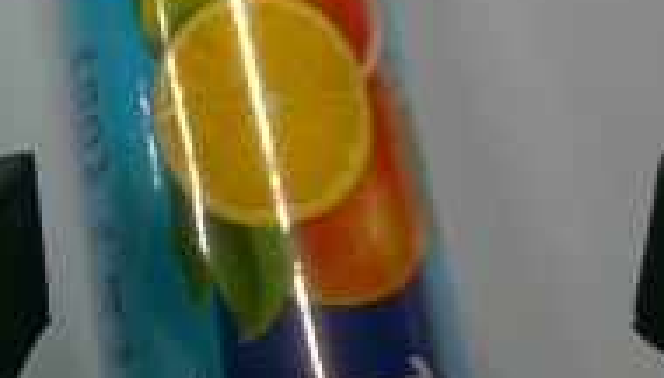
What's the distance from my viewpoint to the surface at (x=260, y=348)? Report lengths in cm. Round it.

I'd say 10 centimetres.

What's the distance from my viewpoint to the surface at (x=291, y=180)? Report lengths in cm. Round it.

I'd say 11 centimetres.

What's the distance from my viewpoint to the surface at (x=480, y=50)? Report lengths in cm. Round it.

I'd say 17 centimetres.

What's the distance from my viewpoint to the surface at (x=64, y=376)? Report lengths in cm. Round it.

I'd say 15 centimetres.

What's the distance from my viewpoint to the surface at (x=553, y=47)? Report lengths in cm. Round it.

I'd say 17 centimetres.

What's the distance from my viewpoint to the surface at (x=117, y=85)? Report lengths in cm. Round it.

I'd say 11 centimetres.

